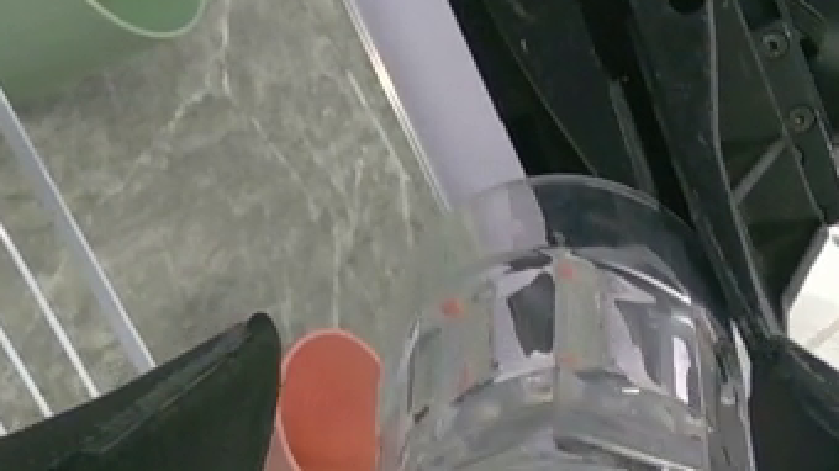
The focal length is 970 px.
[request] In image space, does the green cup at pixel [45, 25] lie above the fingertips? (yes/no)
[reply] yes
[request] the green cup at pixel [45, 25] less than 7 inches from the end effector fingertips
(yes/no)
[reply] no
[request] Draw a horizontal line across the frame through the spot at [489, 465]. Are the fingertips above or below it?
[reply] above
